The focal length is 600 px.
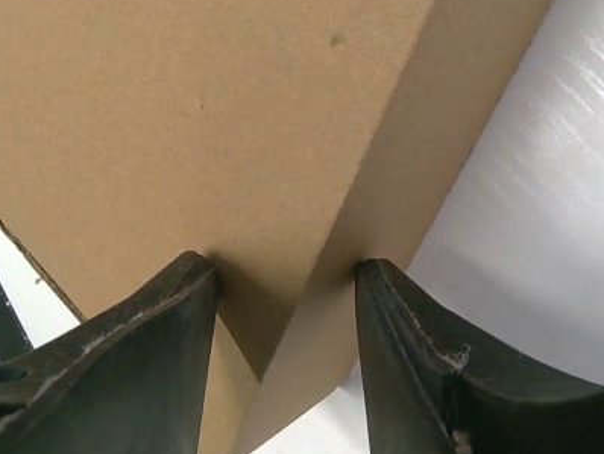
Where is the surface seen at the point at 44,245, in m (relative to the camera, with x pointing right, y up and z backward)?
(-0.085, -0.006, -0.197)

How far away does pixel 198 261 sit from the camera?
0.134 metres

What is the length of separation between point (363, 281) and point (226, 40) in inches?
2.42

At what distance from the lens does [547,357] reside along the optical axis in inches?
6.51

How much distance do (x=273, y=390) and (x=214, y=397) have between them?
16 mm

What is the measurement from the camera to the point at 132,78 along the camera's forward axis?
153 millimetres

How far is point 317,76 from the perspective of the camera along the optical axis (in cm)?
11.9

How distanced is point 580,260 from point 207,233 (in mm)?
96

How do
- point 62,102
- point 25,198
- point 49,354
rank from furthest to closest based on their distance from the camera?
1. point 25,198
2. point 62,102
3. point 49,354

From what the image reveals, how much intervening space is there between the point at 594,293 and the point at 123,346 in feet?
0.400

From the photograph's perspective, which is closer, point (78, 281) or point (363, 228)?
point (363, 228)

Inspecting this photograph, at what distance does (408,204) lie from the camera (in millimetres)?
152

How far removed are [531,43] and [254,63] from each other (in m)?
0.073

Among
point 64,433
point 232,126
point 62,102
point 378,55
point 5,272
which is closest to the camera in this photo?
point 64,433

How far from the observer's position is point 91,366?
7.6cm

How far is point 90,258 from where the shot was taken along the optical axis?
0.597ft

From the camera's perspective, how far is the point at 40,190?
0.630 ft

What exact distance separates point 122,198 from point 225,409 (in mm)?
64

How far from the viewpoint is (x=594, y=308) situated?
0.508 ft

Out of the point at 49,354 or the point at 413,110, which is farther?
the point at 413,110

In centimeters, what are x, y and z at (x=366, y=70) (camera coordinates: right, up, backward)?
(1.2, 3.0, -11.1)

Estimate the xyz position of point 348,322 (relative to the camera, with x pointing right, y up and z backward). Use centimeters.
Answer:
(1.3, -2.7, -17.2)

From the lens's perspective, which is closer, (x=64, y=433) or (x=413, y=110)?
(x=64, y=433)
